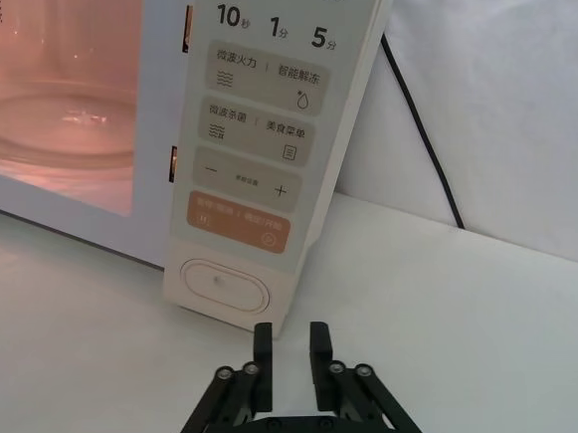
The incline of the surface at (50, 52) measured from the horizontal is 79 degrees.
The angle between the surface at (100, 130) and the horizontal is 1 degree.
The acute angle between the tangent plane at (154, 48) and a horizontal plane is 90 degrees.
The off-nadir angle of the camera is 63 degrees.
